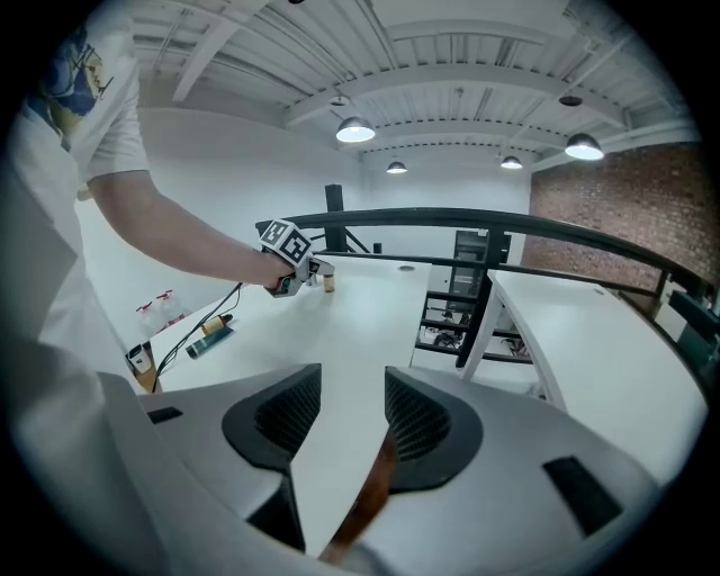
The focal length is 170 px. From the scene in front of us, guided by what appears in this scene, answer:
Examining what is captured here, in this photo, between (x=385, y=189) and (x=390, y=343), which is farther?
(x=385, y=189)

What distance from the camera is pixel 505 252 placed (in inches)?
183.32

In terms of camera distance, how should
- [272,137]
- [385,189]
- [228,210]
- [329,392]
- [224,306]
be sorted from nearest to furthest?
[329,392], [224,306], [228,210], [272,137], [385,189]

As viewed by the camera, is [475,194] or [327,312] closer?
[327,312]

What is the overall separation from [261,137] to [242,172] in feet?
2.400

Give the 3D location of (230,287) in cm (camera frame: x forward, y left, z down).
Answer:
(214.1, 183.7, 8.1)

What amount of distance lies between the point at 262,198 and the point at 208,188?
87.6cm

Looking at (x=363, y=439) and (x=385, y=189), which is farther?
(x=385, y=189)

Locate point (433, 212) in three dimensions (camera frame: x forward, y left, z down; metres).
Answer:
(0.634, -0.320, -0.288)

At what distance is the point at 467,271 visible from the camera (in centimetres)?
559.6

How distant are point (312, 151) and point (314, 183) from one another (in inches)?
28.91

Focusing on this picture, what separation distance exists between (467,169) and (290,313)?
6217mm

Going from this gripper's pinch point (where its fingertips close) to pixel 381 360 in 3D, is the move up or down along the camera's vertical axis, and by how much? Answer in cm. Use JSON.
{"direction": "down", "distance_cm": 7.3}

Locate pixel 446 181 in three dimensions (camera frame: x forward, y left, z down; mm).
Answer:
(4497, -2825, -3151)

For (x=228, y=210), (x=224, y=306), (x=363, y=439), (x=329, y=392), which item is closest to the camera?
(x=363, y=439)

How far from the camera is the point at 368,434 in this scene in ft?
0.502

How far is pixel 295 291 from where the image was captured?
0.385 meters

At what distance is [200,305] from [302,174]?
9.572ft

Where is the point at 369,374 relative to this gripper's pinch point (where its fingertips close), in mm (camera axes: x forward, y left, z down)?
(128, -27, 85)

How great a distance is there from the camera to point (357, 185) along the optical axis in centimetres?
502.1

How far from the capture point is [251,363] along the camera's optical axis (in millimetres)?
256

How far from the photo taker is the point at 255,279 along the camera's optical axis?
0.309 meters

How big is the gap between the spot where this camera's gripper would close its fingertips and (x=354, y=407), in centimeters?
13.4

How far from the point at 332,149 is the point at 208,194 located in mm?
3279

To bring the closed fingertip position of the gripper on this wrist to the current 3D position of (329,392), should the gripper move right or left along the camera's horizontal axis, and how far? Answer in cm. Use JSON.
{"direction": "left", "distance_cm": 3.1}

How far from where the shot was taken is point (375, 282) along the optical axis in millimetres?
533

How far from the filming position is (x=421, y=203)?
507.4 centimetres
